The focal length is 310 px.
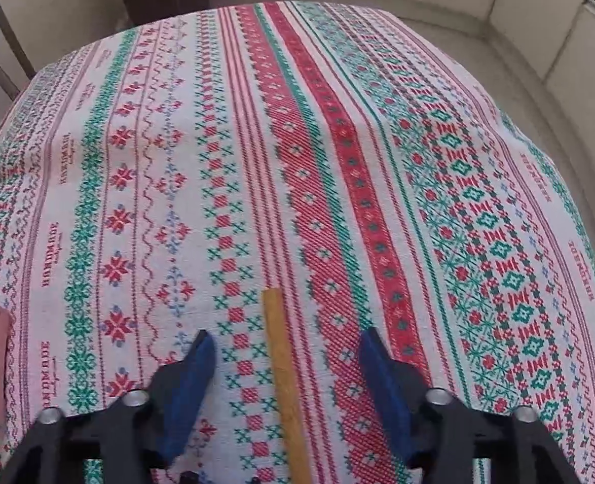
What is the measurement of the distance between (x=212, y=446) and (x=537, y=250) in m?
0.19

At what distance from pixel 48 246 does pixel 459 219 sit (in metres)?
0.23

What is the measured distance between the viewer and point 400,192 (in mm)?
153

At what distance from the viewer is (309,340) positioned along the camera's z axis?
0.12 m

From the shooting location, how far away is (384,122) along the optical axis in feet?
0.54

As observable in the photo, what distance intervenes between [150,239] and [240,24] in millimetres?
224

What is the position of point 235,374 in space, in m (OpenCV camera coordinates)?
(-0.024, 0.052, 0.115)

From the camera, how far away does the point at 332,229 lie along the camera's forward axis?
0.474ft

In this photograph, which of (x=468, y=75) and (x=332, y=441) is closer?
(x=332, y=441)

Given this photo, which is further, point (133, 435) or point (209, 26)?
point (209, 26)

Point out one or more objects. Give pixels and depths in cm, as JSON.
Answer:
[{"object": "wooden chopstick", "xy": [289, 403], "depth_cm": 10.8}]

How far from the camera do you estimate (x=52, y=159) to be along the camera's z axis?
16.6cm

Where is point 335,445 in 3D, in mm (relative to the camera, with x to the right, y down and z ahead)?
(15, 78, 102)

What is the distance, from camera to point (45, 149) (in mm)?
167

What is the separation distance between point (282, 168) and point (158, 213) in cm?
6.7

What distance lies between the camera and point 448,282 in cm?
13.4

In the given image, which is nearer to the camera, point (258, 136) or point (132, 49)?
point (258, 136)

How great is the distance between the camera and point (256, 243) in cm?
14.0
